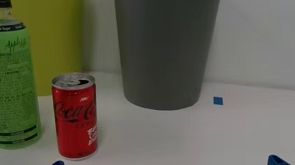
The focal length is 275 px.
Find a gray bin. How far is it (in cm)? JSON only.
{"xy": [167, 43], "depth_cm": 45.4}
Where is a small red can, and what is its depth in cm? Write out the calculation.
Pixel: (76, 117)
Edges: (72, 73), (80, 158)
Span in pixels = √((80 − 72)² + (158 − 73)²) = 85 px
Real span ≈ 11.2 cm
Distance from the camera = focal length × real span ÷ span in pixels = 275 × 11.2 ÷ 85 = 36.2 cm
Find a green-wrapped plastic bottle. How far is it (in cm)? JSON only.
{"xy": [15, 90], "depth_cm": 34.4}
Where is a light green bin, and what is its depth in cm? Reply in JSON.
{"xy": [42, 27], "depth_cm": 47.6}
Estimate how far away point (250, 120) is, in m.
0.49
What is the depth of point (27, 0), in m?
0.44
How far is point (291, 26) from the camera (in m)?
0.60
